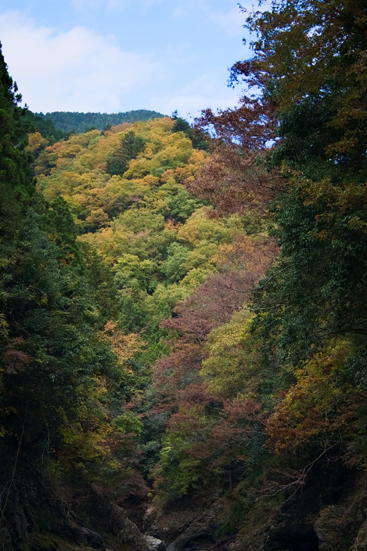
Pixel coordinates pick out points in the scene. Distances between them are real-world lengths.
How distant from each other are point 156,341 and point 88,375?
2618 cm

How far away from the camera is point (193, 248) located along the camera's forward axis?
46720mm

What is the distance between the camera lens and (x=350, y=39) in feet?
42.0

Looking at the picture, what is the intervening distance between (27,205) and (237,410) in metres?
9.97

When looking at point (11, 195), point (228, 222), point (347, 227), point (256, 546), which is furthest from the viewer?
point (228, 222)

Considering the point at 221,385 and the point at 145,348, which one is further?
the point at 145,348

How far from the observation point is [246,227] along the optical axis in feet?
61.3

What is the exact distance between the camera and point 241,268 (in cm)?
2684

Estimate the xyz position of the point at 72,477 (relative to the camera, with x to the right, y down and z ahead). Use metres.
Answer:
(-3.72, 6.75, 21.82)

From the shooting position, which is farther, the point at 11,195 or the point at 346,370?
the point at 11,195

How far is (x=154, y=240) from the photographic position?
1991 inches

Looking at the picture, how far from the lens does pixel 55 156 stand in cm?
6970

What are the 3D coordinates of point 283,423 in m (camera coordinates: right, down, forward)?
(2.74, 4.05, 17.98)

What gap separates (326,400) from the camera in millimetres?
16337

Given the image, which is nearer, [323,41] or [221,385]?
[323,41]

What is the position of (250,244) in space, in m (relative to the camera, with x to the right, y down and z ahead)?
(2.67, -1.23, 26.25)

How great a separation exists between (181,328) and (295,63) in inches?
692

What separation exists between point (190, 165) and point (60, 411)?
141 ft

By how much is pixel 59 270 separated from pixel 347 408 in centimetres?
905

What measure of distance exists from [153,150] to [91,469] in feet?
159

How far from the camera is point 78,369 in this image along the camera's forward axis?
53.9 ft

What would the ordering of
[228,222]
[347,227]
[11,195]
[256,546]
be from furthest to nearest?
[228,222], [256,546], [11,195], [347,227]

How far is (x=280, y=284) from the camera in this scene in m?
13.5
